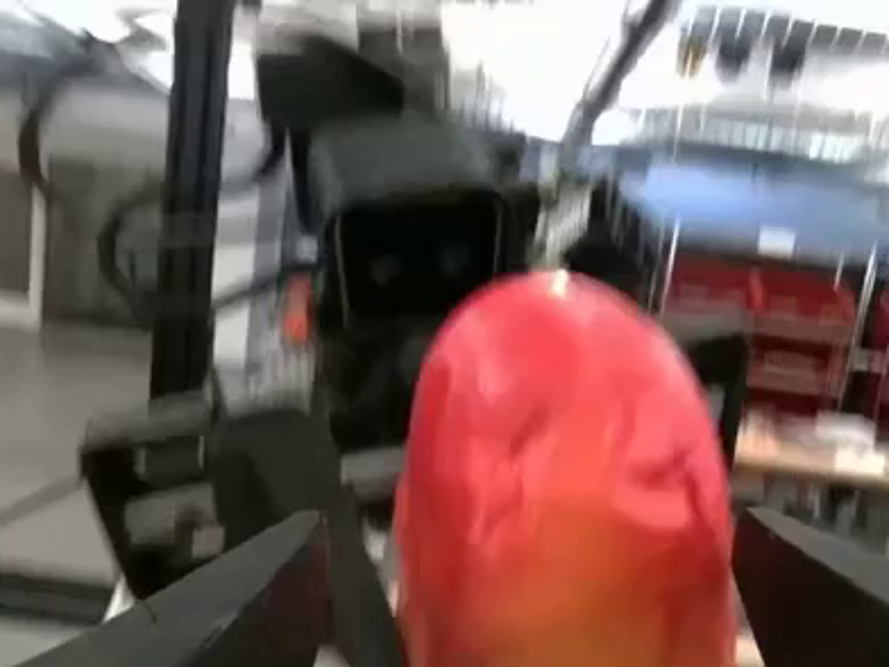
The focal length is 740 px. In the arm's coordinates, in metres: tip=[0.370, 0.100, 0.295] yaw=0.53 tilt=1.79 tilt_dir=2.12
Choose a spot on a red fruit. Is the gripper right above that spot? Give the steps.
Red fruit: pixel (568, 534)
Spot straight below the gripper: (529, 535)
Gap right in the picture ≈ 0.004 m
Gap up in the picture ≈ -0.014 m
Picture right, in the arm's axes = (cos(yaw), sin(yaw)) = (cos(0.53), sin(0.53)) = (0.863, 0.506)
Picture up, in the arm's axes = (-sin(yaw), cos(yaw)) = (-0.506, 0.863)
Move = gap right × picture right + gap up × picture up = 0.004 × (0.863, 0.506) + (-0.014) × (-0.506, 0.863) = (0.011, -0.010) m
New position = tip + move = (0.370, 0.100) + (0.011, -0.010) = (0.381, 0.090) m
Length of the move = √(0.011² + (-0.010)²) = 0.015 m
Lined up (within 0.02 m)? 0.015 < 0.02, so yes
